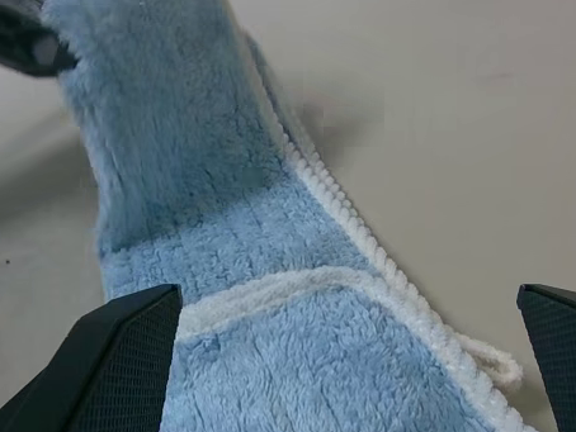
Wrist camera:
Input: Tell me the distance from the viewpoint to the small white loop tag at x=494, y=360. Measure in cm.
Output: Approx. 13.5 cm.
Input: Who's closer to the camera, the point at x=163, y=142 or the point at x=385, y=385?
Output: The point at x=385, y=385.
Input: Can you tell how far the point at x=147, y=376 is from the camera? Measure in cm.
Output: Approx. 8.0 cm.
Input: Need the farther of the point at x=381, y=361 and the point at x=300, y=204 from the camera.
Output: The point at x=300, y=204.
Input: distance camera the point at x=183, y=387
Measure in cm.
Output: Approx. 14.2 cm.
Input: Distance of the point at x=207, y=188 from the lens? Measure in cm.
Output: Approx. 21.0 cm.
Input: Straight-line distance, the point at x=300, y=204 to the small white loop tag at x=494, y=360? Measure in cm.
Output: Approx. 9.7 cm.
